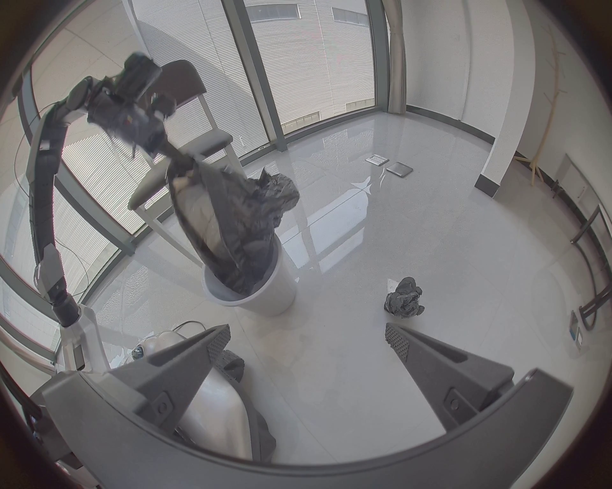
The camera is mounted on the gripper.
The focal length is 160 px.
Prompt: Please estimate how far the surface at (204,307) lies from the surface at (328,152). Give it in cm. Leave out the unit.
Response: 120

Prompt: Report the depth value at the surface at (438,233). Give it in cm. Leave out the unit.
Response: 57

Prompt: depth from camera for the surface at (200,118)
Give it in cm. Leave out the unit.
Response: 84

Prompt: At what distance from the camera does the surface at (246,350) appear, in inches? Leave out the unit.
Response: 19

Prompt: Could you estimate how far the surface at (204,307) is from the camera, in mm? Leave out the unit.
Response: 590

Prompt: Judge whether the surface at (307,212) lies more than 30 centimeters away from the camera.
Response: Yep.

